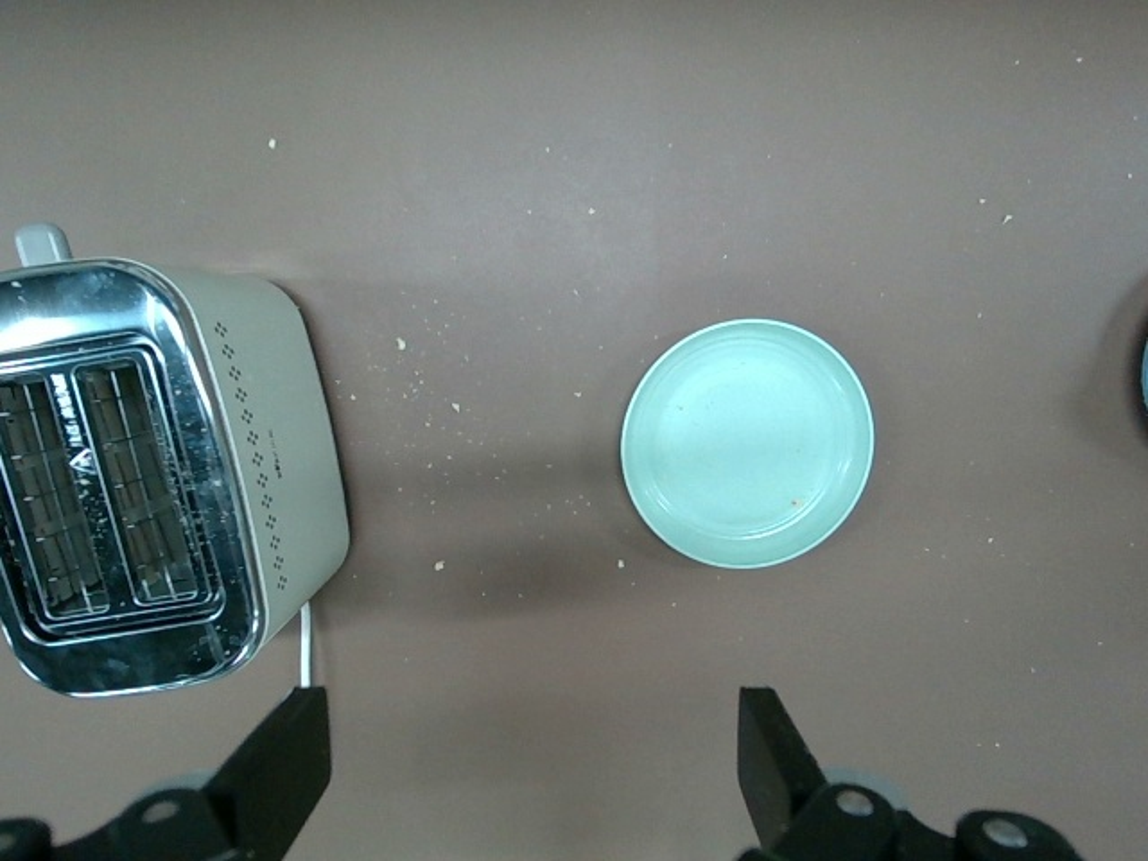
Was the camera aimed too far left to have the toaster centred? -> No
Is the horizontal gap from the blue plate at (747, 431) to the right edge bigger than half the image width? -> No
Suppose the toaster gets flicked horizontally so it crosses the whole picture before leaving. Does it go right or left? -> Right
